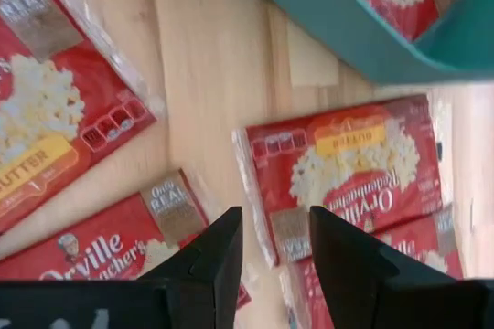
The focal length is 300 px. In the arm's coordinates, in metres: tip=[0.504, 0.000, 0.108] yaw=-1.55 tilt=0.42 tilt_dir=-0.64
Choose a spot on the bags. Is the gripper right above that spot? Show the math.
Bags: pixel (362, 169)
Where the gripper would land: (225, 187)
Error right in the picture ≈ 0.112 m
Error up in the picture ≈ 0.013 m
Picture right, in the arm's axes = (cos(yaw), sin(yaw)) = (cos(-1.55), sin(-1.55)) = (0.021, -1.000)
Picture up, in the arm's axes = (-sin(yaw), cos(yaw)) = (1.000, 0.021)
Move = error right × picture right + error up × picture up = 0.112 × (0.021, -1.000) + 0.013 × (1.000, 0.021) = (0.015, -0.112) m
Target = tip + move = (0.504, 0.000) + (0.015, -0.112) = (0.519, -0.112) m
Length of the move = √(0.015² + (-0.112)²) = 0.113 m
Lined up (within 0.02 m)? 0.113 ≥ 0.02, so no
